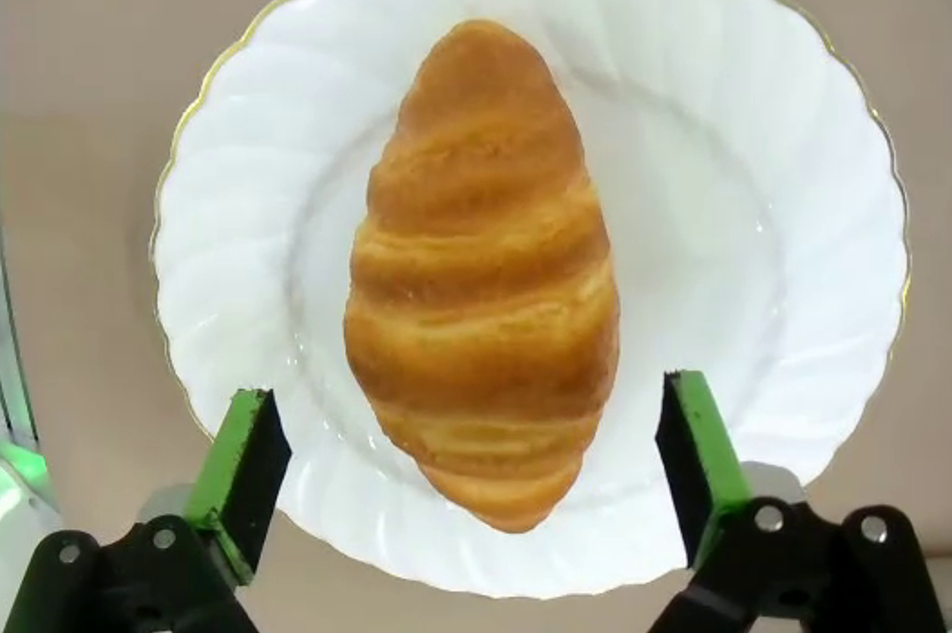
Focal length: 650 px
<question>Width across the bread, please. Give it in mm. No need to be exact.</question>
<answer>~63 mm</answer>
<question>Distance between the bread at (x=482, y=270) and the plate at (x=742, y=192) please
Give it in mm. No need to be exact.</question>
<answer>~75 mm</answer>
<question>Compute the depth of the bread in camera coordinates. Give it in mm. No need to be exact.</question>
<answer>~136 mm</answer>
